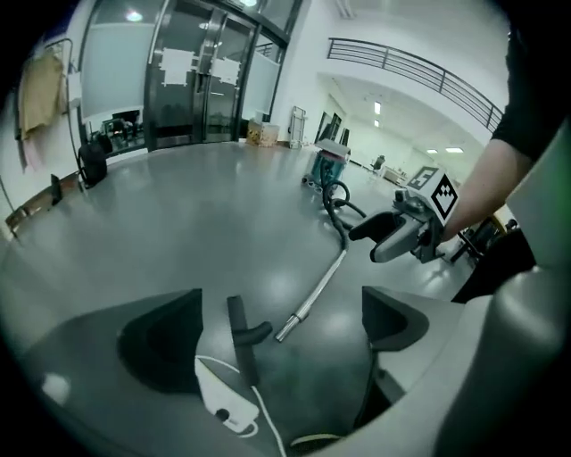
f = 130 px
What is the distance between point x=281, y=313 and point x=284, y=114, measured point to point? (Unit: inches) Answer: 149.8in
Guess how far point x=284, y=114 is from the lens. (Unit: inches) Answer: 107.7in
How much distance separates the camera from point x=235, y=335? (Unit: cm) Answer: 28.5cm
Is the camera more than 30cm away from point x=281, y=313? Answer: yep
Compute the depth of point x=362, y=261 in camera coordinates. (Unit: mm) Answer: 708mm
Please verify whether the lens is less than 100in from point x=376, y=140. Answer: nope
